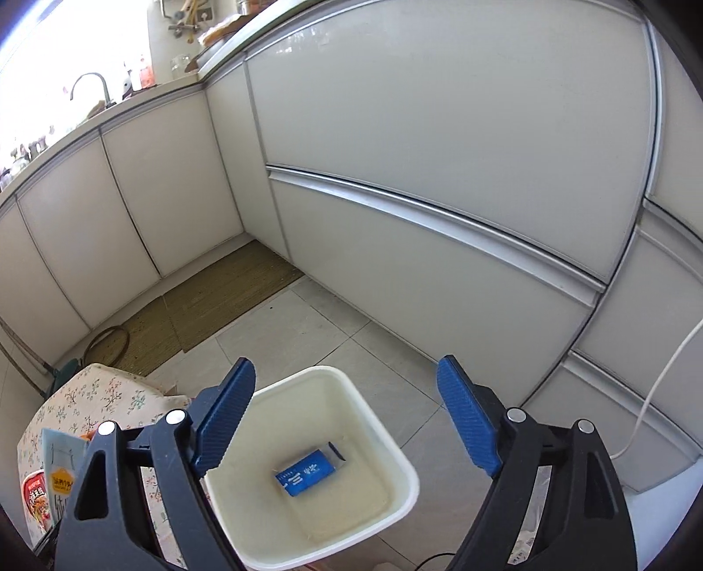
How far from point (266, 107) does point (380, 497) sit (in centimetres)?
82.7

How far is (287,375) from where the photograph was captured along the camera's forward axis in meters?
0.646

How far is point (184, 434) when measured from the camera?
0.200 ft

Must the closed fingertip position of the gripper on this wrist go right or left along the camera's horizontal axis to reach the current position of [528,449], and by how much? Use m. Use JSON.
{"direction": "right", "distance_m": 0.048}

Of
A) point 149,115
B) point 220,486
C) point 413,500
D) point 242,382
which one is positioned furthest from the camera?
point 149,115

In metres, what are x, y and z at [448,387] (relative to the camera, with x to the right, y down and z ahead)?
(0.040, 0.038, 0.097)

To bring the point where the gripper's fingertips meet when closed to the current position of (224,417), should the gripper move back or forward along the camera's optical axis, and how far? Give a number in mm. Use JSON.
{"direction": "back", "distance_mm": 53}

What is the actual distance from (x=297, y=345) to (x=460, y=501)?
55.6 centimetres

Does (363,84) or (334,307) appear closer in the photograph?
(363,84)

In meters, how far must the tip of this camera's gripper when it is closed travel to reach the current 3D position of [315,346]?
0.592

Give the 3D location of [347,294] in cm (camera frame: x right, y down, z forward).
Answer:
(0.3, 1.1, 67.1)

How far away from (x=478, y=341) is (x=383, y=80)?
16.39 inches

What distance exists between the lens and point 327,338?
72.3 centimetres

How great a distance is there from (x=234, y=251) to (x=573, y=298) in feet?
3.826

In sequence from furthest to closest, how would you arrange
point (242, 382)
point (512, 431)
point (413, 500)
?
point (413, 500)
point (242, 382)
point (512, 431)

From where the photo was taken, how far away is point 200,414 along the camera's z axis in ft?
0.227

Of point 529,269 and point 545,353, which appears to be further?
point 545,353

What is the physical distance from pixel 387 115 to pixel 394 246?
0.213m

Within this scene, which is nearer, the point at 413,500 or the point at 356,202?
the point at 413,500

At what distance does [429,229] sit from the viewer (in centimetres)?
36.0

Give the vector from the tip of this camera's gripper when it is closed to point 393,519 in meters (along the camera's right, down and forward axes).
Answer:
(0.046, 0.189, 0.064)

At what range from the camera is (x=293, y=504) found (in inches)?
15.32

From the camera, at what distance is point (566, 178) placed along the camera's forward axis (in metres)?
0.183

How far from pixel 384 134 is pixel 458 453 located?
592 mm

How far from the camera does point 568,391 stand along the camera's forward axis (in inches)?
11.12

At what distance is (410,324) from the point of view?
528 millimetres

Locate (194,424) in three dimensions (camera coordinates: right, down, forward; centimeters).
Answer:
(-4.6, 4.0, 6.5)
